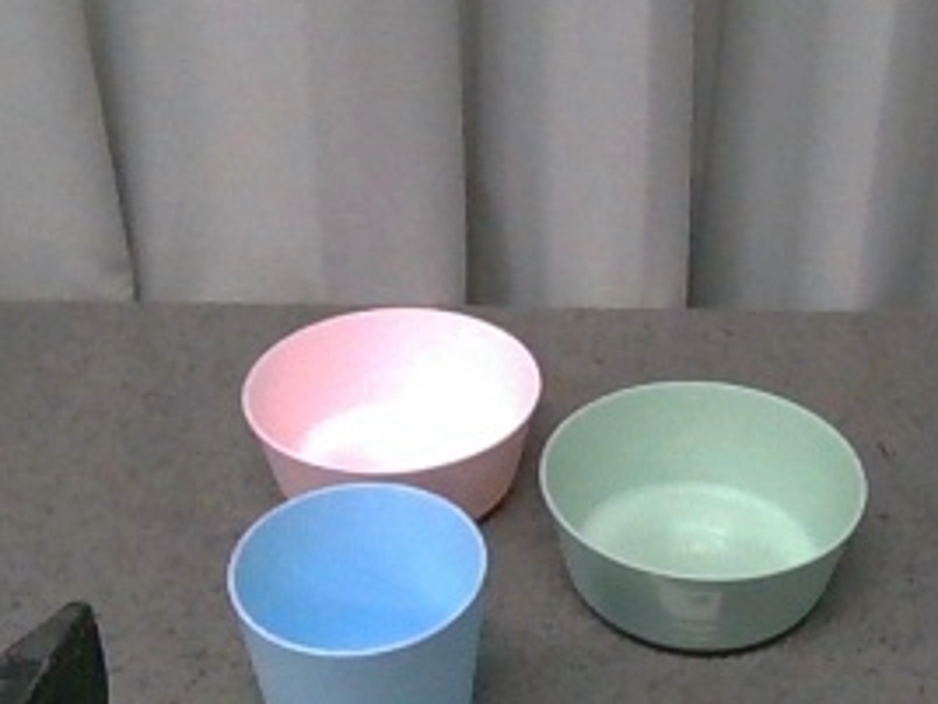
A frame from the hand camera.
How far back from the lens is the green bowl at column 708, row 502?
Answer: 56.1 centimetres
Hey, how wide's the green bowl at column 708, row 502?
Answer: 11.2 centimetres
